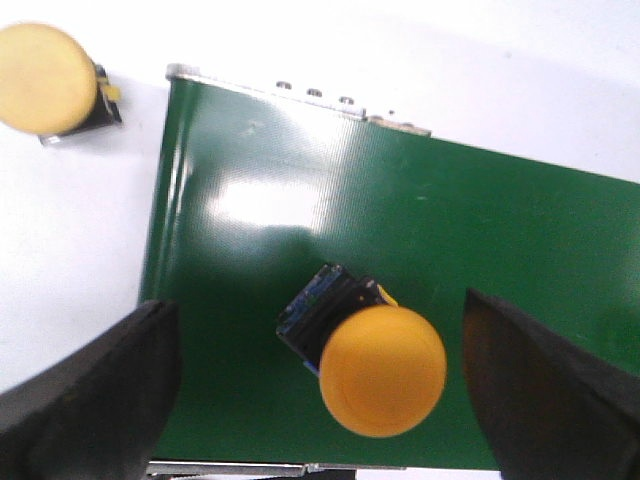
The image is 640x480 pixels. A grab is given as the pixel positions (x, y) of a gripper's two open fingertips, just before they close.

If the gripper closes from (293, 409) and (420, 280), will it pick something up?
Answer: Yes

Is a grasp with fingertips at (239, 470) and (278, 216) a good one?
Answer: No

